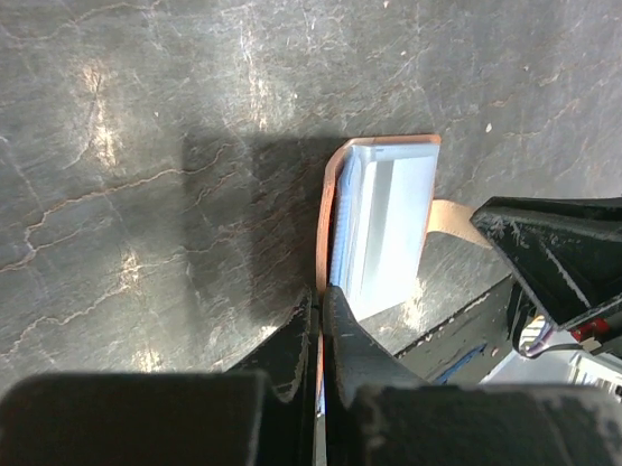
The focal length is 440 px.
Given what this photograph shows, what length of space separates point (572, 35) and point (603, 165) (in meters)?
0.248

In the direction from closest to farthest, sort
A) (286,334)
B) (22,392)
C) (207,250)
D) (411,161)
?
(22,392), (286,334), (207,250), (411,161)

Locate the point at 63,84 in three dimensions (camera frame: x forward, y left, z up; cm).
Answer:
(12.4, 6.9, 4.1)

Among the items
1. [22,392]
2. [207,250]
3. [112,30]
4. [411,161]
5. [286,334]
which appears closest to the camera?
[22,392]

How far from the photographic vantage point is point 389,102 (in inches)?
8.59

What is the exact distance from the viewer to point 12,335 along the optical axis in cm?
13.6

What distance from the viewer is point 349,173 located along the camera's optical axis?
7.70 inches

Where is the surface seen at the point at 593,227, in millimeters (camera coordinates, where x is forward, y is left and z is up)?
(219, -146, 3)

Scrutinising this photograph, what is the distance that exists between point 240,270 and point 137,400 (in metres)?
0.157

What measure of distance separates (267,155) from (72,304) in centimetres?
8.8

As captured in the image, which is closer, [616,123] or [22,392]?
[22,392]

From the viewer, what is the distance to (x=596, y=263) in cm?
22.6

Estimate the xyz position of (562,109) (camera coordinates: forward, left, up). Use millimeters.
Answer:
(373, -219, 108)

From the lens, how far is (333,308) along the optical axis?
119 mm

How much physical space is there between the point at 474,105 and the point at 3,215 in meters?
0.252

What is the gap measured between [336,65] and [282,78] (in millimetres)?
30

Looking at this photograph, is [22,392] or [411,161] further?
[411,161]

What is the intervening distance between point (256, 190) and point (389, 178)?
0.075m

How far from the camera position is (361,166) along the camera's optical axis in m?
0.201

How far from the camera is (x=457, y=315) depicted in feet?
1.185

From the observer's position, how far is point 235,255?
184 mm

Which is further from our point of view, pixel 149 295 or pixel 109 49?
pixel 149 295

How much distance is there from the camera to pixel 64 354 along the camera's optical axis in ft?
0.487
